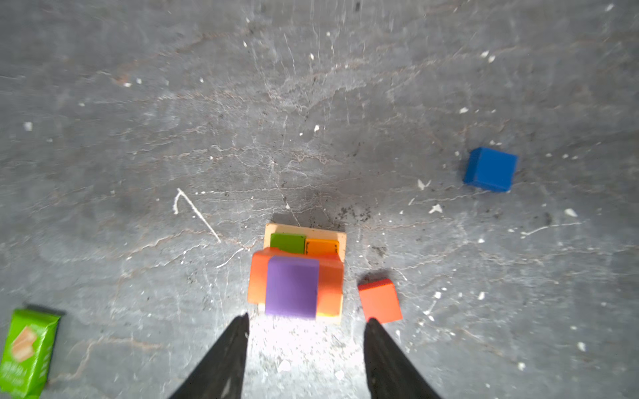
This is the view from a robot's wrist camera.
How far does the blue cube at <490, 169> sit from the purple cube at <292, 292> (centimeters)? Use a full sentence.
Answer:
The estimated distance from the blue cube at <490, 169> to the purple cube at <292, 292> is 19.0 cm.
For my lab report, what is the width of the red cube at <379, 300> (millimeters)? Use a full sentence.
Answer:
The red cube at <379, 300> has a width of 31 mm.
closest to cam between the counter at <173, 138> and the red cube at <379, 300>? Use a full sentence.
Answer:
Looking at the counter at <173, 138> and the red cube at <379, 300>, what sits nearer the lens is the red cube.
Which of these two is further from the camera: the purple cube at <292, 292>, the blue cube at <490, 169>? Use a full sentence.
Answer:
Of the purple cube at <292, 292> and the blue cube at <490, 169>, the one sitting further away is the blue cube.
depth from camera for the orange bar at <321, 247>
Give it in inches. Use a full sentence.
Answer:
The depth of the orange bar at <321, 247> is 7.3 in.
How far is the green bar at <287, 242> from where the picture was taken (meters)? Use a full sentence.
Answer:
The distance from the camera to the green bar at <287, 242> is 0.189 m.
